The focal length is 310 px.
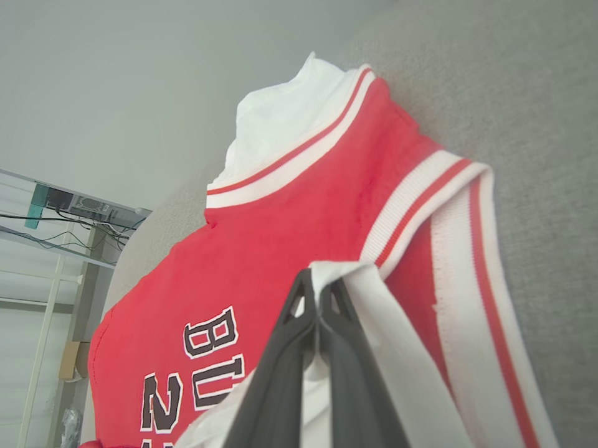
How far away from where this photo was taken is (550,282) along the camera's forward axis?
0.075 m

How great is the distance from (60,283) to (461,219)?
7.270 feet

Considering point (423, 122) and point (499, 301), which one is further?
point (423, 122)

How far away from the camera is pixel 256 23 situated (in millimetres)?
452

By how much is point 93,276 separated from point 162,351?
6.571 ft

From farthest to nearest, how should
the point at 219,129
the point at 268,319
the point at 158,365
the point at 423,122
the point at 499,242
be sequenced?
1. the point at 219,129
2. the point at 158,365
3. the point at 268,319
4. the point at 423,122
5. the point at 499,242

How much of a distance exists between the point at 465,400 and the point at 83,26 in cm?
62.6

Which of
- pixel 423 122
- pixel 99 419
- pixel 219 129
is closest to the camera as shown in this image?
pixel 423 122

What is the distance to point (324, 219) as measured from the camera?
0.142 meters

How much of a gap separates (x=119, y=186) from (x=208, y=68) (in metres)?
0.530

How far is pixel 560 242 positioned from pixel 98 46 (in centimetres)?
63.0

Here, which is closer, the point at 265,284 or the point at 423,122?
the point at 423,122

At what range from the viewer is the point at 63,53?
0.509m

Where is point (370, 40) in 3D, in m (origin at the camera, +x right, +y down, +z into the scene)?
(0.044, -0.111, 0.193)

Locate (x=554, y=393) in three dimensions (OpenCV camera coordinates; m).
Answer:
(0.061, 0.040, 0.066)

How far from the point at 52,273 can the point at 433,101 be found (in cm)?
222.5

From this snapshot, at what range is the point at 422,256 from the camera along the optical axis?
0.104 m

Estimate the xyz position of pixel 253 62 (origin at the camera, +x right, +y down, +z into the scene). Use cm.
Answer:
(-7.1, -25.4, 50.9)

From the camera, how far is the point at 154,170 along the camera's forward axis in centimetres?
80.8

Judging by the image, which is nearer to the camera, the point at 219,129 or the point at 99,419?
the point at 99,419

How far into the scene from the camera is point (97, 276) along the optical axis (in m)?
1.870

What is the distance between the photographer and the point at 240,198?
192mm

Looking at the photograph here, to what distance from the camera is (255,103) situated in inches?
8.00
